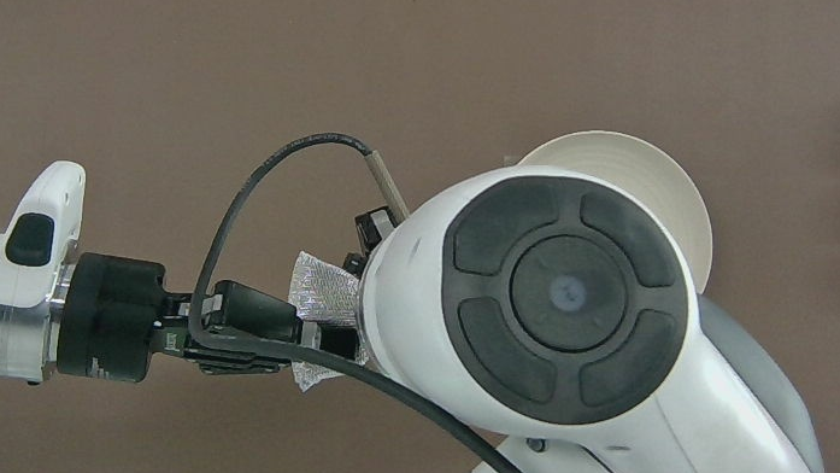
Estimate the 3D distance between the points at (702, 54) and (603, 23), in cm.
11.0
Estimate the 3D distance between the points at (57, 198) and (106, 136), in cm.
43.2
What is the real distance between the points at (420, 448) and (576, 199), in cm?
65.0
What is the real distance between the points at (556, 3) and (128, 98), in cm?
46.6
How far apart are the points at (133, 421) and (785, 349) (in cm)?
66.5
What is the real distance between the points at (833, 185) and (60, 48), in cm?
81.9
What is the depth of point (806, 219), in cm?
85.0
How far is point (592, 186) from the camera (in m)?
0.241
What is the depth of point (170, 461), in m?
0.824
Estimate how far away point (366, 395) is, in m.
0.837
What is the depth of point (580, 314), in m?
0.223
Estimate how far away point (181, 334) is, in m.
0.497
